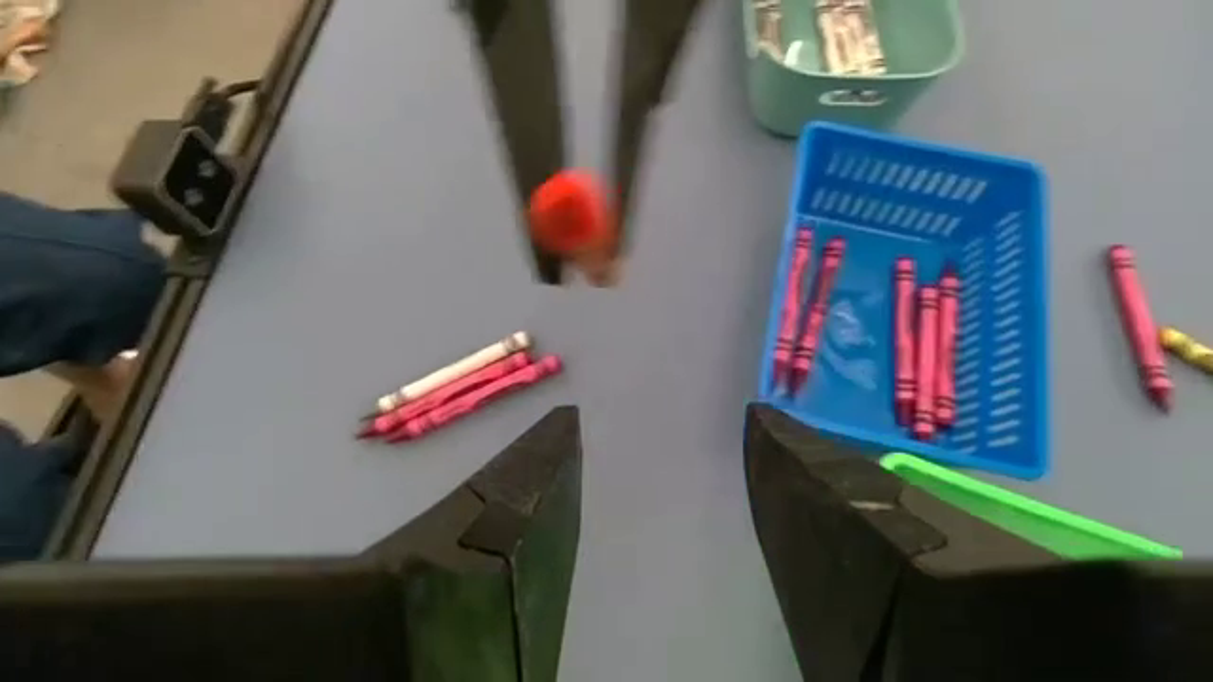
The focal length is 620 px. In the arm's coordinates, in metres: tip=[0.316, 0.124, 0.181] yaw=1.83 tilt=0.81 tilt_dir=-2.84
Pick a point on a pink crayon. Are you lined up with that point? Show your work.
Pink crayon: pixel (544, 366)
Where the gripper would land if it went straight down: (644, 557)
Error right in the image: about -0.047 m
Error up in the image: about 0.087 m
Image right, in the arm's axes = (cos(yaw), sin(yaw)) = (cos(1.83), sin(1.83)) = (-0.256, 0.967)
Image up, in the arm's axes = (-sin(yaw), cos(yaw)) = (-0.967, -0.256)
Move = error right * image right + error up * image up = -0.047 * (-0.256, 0.967) + 0.087 * (-0.967, -0.256) = (-0.072, -0.068) m
New position = tip + move = (0.316, 0.124) + (-0.072, -0.068) = (0.244, 0.056) m
Distance to move = sqrt((-0.072)^2 + (-0.068)^2) = 0.099 m
Lined up (within 0.02 m)? 0.099 >= 0.02, so no
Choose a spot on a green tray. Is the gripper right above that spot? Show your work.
Green tray: pixel (1081, 538)
Where the gripper would land if it went straight down: (644, 557)
Error right in the image: about 0.161 m
Error up in the image: about 0.002 m
Image right, in the arm's axes = (cos(yaw), sin(yaw)) = (cos(1.83), sin(1.83)) = (-0.256, 0.967)
Image up, in the arm's axes = (-sin(yaw), cos(yaw)) = (-0.967, -0.256)
Move = error right * image right + error up * image up = 0.161 * (-0.256, 0.967) + 0.002 * (-0.967, -0.256) = (-0.043, 0.155) m
New position = tip + move = (0.316, 0.124) + (-0.043, 0.155) = (0.273, 0.279) m
Distance to move = sqrt((-0.043)^2 + 0.155^2) = 0.161 m
Lined up (within 0.02 m)? 0.161 >= 0.02, so no
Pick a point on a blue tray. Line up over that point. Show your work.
Blue tray: pixel (937, 205)
Where the gripper would land if it went straight down: (644, 557)
Error right in the image: about 0.152 m
Error up in the image: about 0.168 m
Image right, in the arm's axes = (cos(yaw), sin(yaw)) = (cos(1.83), sin(1.83)) = (-0.256, 0.967)
Image up, in the arm's axes = (-sin(yaw), cos(yaw)) = (-0.967, -0.256)
Move = error right * image right + error up * image up = 0.152 * (-0.256, 0.967) + 0.168 * (-0.967, -0.256) = (-0.201, 0.104) m
New position = tip + move = (0.316, 0.124) + (-0.201, 0.104) = (0.115, 0.228) m
Distance to move = sqrt((-0.201)^2 + 0.104^2) = 0.226 m
Lined up before the move (within 0.02 m)? 0.226 >= 0.02, so no
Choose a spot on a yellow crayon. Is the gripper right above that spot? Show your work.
Yellow crayon: pixel (1177, 341)
Where the gripper would land if it went straight down: (644, 557)
Error right in the image: about 0.267 m
Error up in the image: about 0.101 m
Image right, in the arm's axes = (cos(yaw), sin(yaw)) = (cos(1.83), sin(1.83)) = (-0.256, 0.967)
Image up, in the arm's axes = (-sin(yaw), cos(yaw)) = (-0.967, -0.256)
Move = error right * image right + error up * image up = 0.267 * (-0.256, 0.967) + 0.101 * (-0.967, -0.256) = (-0.166, 0.232) m
New position = tip + move = (0.316, 0.124) + (-0.166, 0.232) = (0.150, 0.356) m
Distance to move = sqrt((-0.166)^2 + 0.232^2) = 0.285 m
Lined up (within 0.02 m)? 0.285 >= 0.02, so no
